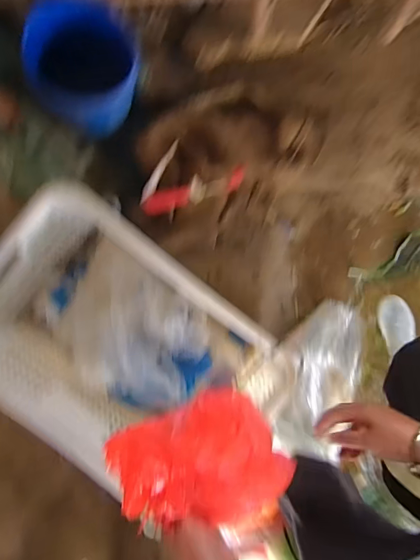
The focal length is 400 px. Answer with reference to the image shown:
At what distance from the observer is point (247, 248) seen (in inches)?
48.87

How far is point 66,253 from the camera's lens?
3.763 ft

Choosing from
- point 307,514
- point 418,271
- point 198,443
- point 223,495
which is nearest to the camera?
point 223,495

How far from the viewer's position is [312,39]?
4.101 feet

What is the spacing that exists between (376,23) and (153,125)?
74.9cm

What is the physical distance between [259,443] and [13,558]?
1.252 m

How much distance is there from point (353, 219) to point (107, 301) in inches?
31.58

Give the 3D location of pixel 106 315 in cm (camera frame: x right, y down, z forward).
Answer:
(-28.0, 9.5, 107.6)

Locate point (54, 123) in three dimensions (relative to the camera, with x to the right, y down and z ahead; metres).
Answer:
(-0.444, -0.446, 1.137)

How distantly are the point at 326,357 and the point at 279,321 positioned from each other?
190 mm

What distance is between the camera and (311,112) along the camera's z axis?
120.8 cm

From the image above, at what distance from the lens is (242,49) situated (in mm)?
1210

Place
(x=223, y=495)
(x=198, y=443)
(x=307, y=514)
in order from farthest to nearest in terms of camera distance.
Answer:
(x=307, y=514)
(x=198, y=443)
(x=223, y=495)

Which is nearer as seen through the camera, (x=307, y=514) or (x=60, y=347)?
(x=307, y=514)

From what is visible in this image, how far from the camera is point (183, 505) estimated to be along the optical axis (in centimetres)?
51.2

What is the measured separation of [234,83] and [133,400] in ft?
3.253

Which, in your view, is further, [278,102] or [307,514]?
[278,102]

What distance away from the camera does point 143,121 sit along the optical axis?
3.975 ft

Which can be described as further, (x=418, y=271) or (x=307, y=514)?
(x=418, y=271)

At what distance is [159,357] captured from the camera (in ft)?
3.603

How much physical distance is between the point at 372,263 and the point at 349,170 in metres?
0.307

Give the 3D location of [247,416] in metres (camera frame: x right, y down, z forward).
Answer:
(0.054, 0.199, 0.583)

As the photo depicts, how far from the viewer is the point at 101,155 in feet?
3.941
